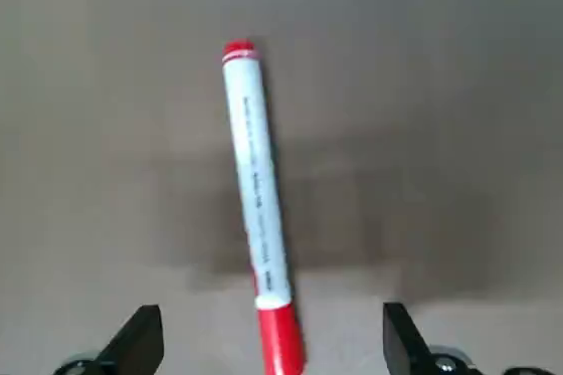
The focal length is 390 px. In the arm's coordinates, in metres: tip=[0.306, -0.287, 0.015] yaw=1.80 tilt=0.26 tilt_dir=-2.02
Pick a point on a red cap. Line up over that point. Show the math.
Red cap: at (279, 345)
Spot straight below the gripper: (275, 320)
Gap right in the picture: about 0.002 m
Gap up in the picture: about -0.010 m
Picture right, in the arm's axes = (cos(yaw), sin(yaw)) = (cos(1.80), sin(1.80)) = (-0.227, 0.974)
Picture up, in the arm's axes = (-sin(yaw), cos(yaw)) = (-0.974, -0.227)
Move = gap right * picture right + gap up * picture up = 0.002 * (-0.227, 0.974) + (-0.010) * (-0.974, -0.227) = (0.009, 0.004) m
Goal = tip + move = (0.306, -0.287) + (0.009, 0.004) = (0.315, -0.283) m
Length of the move = sqrt(0.009^2 + 0.004^2) = 0.010 m
Already lined up (within 0.02 m)? 0.010 < 0.02, so yes
